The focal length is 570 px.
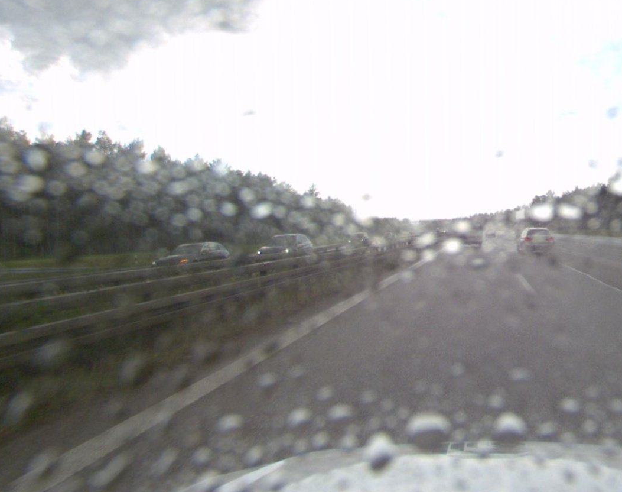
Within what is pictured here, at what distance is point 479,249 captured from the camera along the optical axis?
4081cm

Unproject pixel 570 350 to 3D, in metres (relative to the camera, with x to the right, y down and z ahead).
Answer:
(3.13, 1.26, 6.39)

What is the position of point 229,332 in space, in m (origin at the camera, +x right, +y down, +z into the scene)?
(-0.99, 1.20, 8.78)

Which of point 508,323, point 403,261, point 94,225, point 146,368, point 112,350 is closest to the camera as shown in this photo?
point 146,368

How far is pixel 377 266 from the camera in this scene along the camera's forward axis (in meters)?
20.7

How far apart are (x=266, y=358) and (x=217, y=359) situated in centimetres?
54

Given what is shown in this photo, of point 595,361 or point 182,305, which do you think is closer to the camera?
point 595,361

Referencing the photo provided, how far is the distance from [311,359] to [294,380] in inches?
34.7

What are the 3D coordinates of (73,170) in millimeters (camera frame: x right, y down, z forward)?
(-24737, -8538, 73779)

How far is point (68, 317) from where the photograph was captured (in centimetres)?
658

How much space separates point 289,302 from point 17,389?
6.01 metres

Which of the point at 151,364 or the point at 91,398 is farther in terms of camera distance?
the point at 151,364

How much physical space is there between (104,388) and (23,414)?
0.82 m

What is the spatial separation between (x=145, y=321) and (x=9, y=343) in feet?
6.13

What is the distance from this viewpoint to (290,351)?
7.41 metres

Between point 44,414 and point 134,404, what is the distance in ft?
2.14

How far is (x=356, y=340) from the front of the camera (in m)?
7.93

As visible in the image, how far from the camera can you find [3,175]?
67691 mm

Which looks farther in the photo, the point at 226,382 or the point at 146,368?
the point at 146,368

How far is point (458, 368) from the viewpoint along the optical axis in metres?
6.05

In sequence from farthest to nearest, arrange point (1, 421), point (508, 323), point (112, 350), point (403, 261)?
point (403, 261) → point (508, 323) → point (112, 350) → point (1, 421)

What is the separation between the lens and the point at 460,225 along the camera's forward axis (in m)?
42.8

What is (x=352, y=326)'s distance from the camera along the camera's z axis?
8.91m
